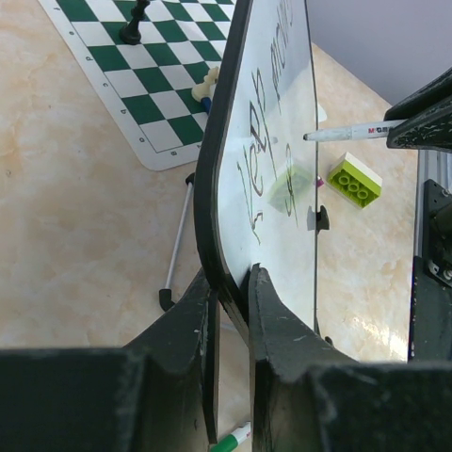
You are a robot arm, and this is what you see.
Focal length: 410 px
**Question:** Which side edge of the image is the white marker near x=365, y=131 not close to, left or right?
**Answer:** left

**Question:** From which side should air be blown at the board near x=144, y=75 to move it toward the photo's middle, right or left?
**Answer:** left

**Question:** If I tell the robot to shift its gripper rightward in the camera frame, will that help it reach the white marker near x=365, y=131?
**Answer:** yes

